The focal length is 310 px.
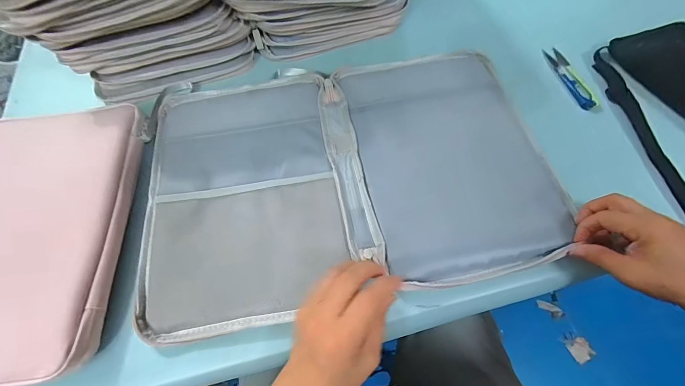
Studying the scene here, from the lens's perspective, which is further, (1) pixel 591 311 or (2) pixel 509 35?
(1) pixel 591 311

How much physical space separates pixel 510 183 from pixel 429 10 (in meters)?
0.37

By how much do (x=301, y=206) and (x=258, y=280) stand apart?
0.09 meters

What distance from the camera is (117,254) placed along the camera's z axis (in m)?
0.33

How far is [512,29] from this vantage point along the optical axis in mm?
503

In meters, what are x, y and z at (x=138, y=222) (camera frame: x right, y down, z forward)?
(-0.230, 0.033, 0.350)

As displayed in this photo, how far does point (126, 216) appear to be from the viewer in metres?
0.35

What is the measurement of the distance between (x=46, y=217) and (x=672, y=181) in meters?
0.70

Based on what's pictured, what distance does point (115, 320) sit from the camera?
309 mm

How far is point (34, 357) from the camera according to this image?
29.0 centimetres

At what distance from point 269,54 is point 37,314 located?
1.346 ft

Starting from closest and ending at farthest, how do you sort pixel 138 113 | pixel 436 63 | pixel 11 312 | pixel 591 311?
1. pixel 11 312
2. pixel 138 113
3. pixel 436 63
4. pixel 591 311

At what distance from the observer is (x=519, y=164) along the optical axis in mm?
372

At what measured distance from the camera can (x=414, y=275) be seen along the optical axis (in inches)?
12.26

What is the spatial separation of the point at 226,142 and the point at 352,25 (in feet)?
0.81

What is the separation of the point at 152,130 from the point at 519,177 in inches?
18.06

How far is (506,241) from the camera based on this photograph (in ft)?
1.07

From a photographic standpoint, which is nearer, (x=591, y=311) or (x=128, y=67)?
(x=128, y=67)

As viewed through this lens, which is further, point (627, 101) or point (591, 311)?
point (591, 311)

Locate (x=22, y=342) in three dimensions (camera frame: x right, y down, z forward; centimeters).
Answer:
(-29.5, 13.8, 28.7)

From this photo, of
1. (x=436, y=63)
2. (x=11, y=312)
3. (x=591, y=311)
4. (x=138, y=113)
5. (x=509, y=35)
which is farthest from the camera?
(x=591, y=311)

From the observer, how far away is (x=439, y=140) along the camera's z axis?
0.39 m

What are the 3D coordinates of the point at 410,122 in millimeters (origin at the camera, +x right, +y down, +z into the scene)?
(88, -92, 404)
